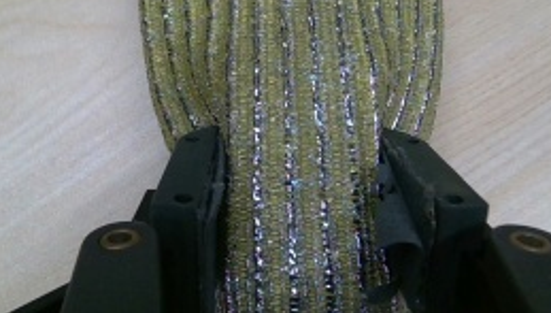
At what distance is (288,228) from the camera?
0.090 meters

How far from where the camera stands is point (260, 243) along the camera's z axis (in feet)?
0.293

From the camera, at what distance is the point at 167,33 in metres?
0.112

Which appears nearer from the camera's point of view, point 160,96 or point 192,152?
point 192,152

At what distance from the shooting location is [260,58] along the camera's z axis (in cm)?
9.9

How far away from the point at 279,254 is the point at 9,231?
0.086 m

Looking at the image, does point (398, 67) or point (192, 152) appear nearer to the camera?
point (192, 152)

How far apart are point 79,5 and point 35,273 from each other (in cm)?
8.3

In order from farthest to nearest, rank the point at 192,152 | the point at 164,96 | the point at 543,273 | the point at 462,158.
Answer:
the point at 462,158 → the point at 164,96 → the point at 192,152 → the point at 543,273

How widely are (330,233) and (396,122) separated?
0.035 metres

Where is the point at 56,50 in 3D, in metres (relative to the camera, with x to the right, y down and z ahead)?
(-0.069, -0.033, 0.141)

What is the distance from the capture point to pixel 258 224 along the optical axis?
0.295 ft

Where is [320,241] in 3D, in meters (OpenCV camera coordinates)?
(0.009, 0.016, 0.091)

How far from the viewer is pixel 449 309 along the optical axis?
0.261 ft

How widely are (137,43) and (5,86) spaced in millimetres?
43

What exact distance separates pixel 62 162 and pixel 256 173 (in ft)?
0.233

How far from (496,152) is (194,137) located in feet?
0.294

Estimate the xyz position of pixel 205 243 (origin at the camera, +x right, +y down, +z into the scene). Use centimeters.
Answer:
(-1.2, 1.4, 7.7)

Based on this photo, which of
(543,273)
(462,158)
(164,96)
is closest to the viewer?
(543,273)

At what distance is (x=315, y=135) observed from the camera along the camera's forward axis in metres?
0.095

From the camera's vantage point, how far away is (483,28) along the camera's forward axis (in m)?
0.144

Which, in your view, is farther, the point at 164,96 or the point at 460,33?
the point at 460,33

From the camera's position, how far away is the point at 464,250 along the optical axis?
0.076 meters
